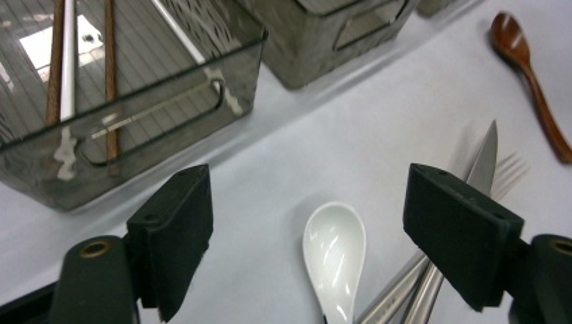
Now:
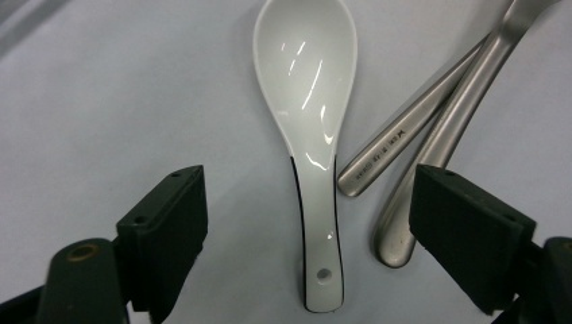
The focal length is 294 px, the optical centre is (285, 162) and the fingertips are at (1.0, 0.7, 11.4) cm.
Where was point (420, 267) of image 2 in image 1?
out of view
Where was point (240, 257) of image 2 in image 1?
out of view
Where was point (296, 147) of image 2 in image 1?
[327, 308]
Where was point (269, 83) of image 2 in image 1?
[312, 264]
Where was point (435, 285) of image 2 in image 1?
out of view
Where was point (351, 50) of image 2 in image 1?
[361, 241]
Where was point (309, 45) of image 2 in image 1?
[338, 241]
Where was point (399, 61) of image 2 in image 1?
[389, 248]
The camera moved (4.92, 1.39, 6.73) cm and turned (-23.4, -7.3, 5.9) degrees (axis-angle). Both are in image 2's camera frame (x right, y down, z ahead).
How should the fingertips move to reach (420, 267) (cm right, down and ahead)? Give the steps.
Match in image 1: out of view, so can't triangulate
Depth ≈ 13.3 cm
Right of the camera = (x - centre x) · depth / focal length = (420 - 285) · 13.3 / 294 = 6.1 cm
Down from the camera = (y - centre y) · depth / focal length = (267 - 162) · 13.3 / 294 = 4.8 cm
Offset = (right, down, depth) - fingertips = (6.1, 4.8, 13.3) - (1.0, 0.7, 11.4) = (5.1, 4.1, 1.9) cm
Between the fingers? no
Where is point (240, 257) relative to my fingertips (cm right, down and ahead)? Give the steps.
Match in image 1: out of view, so can't triangulate
Depth ≈ 13.0 cm
Right of the camera = (x - centre x) · depth / focal length = (240 - 285) · 13.0 / 294 = -2.0 cm
Down from the camera = (y - centre y) · depth / focal length = (257 - 162) · 13.0 / 294 = 4.2 cm
Offset = (right, down, depth) - fingertips = (-2.0, 4.2, 13.0) - (1.0, 0.7, 11.4) = (-3.0, 3.5, 1.6) cm
Between the fingers? no
